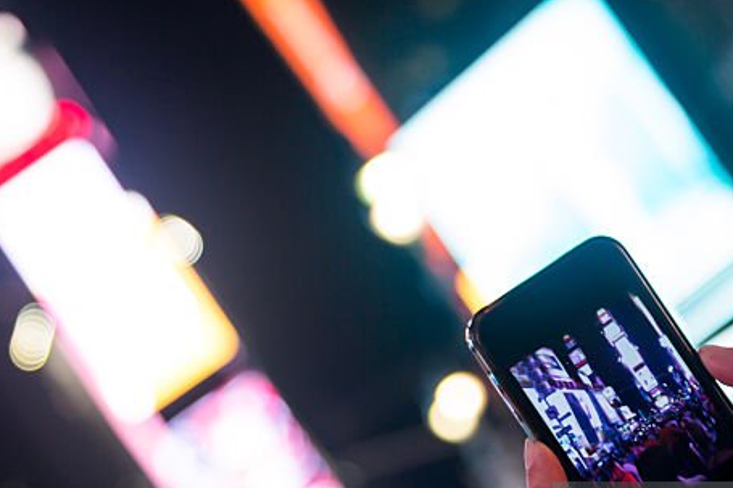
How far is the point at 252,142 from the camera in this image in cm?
1021

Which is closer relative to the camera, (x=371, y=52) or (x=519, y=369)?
(x=519, y=369)

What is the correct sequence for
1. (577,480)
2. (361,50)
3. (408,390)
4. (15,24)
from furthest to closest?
1. (408,390)
2. (15,24)
3. (361,50)
4. (577,480)

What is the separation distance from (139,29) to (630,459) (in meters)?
8.68

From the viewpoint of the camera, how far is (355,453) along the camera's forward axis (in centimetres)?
1177

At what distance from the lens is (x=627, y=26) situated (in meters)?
5.49

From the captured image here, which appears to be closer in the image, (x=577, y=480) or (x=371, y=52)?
(x=577, y=480)

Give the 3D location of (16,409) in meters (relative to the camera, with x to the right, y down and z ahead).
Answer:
(-3.26, 1.55, 12.17)

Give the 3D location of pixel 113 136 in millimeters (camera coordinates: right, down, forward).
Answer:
(-1960, -828, 10304)

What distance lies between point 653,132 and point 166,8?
17.8ft

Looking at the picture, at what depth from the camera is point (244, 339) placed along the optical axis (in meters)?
10.8

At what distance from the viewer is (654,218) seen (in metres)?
5.24

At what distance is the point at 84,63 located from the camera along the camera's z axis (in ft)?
33.4

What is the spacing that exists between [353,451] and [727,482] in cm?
1025

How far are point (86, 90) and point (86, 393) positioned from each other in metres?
2.39

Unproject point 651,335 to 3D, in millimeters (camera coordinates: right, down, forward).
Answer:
(389, 125, 1775)

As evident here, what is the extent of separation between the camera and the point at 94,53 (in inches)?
398

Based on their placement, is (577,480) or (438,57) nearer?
(577,480)

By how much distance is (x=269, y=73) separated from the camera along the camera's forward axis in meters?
10.1

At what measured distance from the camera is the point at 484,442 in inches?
381

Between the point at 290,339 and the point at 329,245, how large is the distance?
3.65ft

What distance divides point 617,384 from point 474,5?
6123 millimetres

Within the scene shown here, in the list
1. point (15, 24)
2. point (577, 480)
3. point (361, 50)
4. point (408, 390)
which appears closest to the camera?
point (577, 480)
